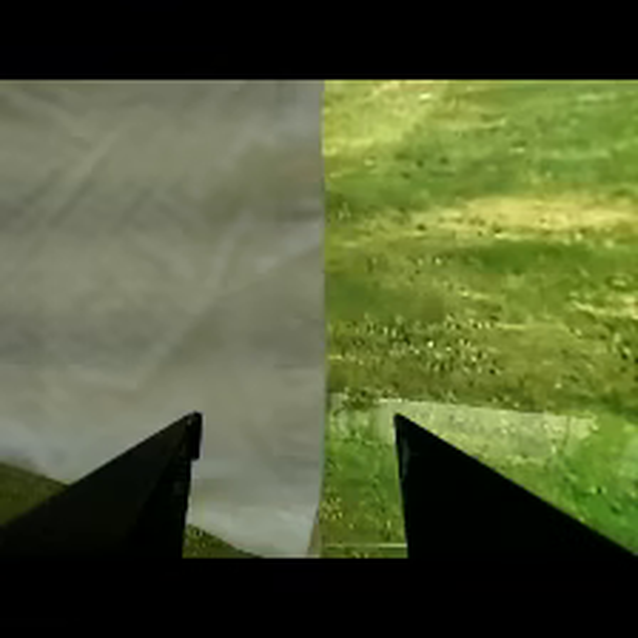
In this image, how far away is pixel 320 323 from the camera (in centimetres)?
30.2

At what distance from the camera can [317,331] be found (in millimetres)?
303
